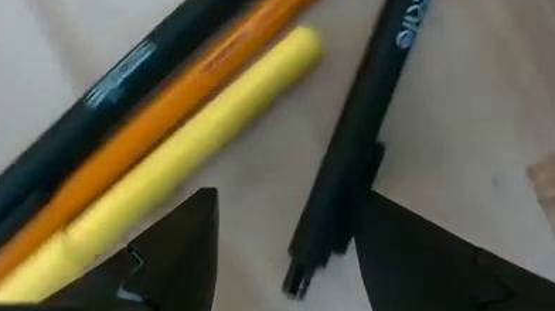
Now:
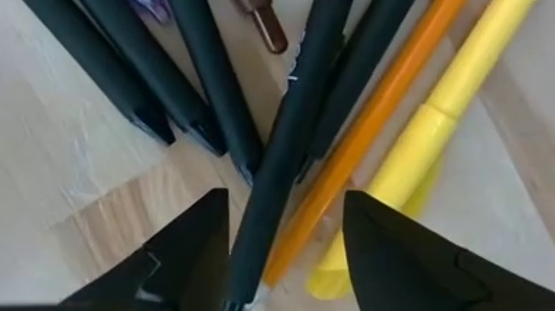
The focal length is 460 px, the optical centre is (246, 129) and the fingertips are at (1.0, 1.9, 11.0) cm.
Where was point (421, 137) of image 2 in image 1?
[48, 257]
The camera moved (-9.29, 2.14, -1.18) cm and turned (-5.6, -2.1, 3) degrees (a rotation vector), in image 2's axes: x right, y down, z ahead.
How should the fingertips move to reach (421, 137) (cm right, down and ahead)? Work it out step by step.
Same point in image 1: (48, 257)
Lens distortion: small
With the camera's turn undone = (48, 257) rotated by (5.6, 2.1, -3) degrees = (77, 218)
Disparity in x = 77 - 421 = -344 px
Pixels from centre = 77 - 246 = -169 px
Depth = (focal length · move right - pixels from centre · move ahead) / disparity = (460 · (-9.29) - (-169) · (-1.18)) / (-344) = (-4273.4 - 199.42) / (-344) = -4472.82 / (-344) = 13.0 cm
Right of the camera = (x - centre x) · depth / focal length = (421 - 246) · 13.0 / 460 = 4.9 cm
Down from the camera = (y - centre y) · depth / focal length = (137 - 129) · 13.0 / 460 = 0.2 cm
Offset = (right, down, depth) - fingertips = (4.9, 0.2, 13.0) - (1.0, 1.9, 11.0) = (3.9, -1.7, 2.0) cm
Is that point where the fingertips would close? no
